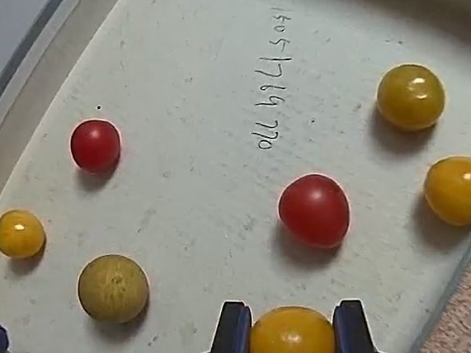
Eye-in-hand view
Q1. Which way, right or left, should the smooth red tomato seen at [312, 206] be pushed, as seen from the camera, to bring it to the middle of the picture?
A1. left

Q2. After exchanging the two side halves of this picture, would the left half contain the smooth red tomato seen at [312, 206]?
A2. yes

